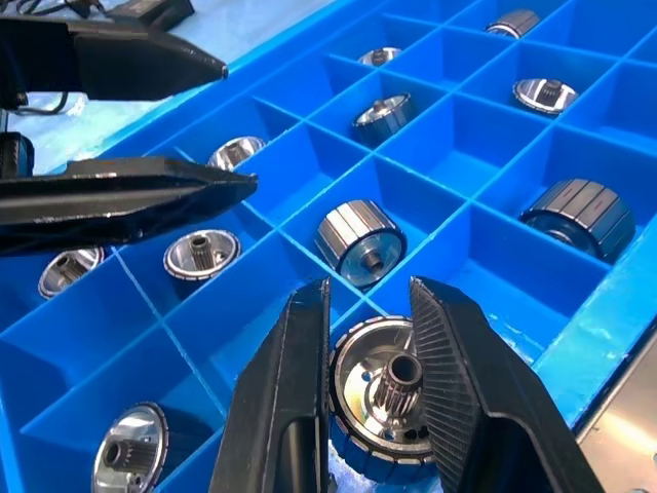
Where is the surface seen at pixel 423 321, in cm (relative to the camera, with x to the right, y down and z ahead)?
(2.3, 1.7, 9.1)

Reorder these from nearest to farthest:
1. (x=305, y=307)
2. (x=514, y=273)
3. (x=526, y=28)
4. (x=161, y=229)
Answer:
(x=305, y=307) < (x=161, y=229) < (x=514, y=273) < (x=526, y=28)

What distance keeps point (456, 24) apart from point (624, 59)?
0.098 metres

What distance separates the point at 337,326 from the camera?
5.24 inches

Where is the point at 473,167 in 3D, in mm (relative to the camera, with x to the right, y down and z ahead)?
(78, -40, 208)

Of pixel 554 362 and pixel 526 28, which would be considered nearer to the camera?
pixel 554 362

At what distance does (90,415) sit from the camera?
0.469ft

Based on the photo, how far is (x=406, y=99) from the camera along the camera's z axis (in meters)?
0.215

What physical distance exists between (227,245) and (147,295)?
0.130ft

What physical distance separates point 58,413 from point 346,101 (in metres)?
0.191

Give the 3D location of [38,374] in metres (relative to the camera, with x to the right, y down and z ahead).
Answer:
(-0.111, 0.050, 0.159)

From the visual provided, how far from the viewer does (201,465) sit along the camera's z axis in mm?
117

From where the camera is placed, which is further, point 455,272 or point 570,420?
point 455,272

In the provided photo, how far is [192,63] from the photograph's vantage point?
0.507ft

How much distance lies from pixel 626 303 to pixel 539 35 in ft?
0.586

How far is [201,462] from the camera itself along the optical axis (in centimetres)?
11.7

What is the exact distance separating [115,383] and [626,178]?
0.689 ft

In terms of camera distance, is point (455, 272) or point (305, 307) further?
point (455, 272)

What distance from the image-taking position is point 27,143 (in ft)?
0.425

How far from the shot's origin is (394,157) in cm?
19.4

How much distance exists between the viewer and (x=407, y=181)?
0.588 ft

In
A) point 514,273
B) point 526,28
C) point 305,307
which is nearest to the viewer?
point 305,307

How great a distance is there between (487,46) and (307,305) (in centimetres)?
20.8
